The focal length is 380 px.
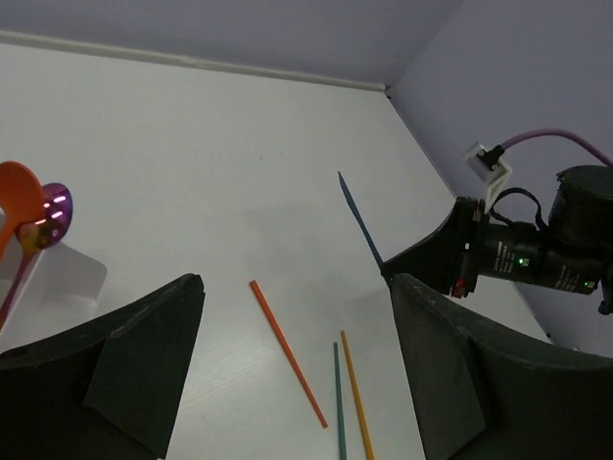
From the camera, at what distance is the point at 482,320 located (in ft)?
0.301

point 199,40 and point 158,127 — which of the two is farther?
point 199,40

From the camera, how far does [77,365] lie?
0.232 ft

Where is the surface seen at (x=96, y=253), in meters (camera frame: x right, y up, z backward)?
(-0.218, -0.024, -0.397)

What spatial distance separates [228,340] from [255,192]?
0.222 m

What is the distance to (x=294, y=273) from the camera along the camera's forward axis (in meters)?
0.512

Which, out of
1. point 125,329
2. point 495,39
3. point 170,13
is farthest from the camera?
point 495,39

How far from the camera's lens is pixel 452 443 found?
84 mm

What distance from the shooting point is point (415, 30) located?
33.74 inches

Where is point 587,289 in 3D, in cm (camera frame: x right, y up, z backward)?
(26.0, -5.5, -34.7)

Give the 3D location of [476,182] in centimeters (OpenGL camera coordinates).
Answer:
(38.7, 10.8, -86.7)

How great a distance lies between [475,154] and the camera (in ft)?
1.206

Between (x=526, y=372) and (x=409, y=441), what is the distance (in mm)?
484

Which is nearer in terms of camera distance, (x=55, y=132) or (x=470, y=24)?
(x=55, y=132)

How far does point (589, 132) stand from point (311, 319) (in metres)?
0.627

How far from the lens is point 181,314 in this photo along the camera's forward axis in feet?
0.406

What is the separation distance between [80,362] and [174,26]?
0.674 m

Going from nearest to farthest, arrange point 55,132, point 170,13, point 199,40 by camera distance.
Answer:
point 55,132, point 170,13, point 199,40

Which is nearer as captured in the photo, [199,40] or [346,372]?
[346,372]

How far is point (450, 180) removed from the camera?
2.999 feet

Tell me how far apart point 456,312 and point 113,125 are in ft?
1.686

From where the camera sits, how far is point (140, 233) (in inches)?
17.02

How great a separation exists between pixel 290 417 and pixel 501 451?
1.246 feet
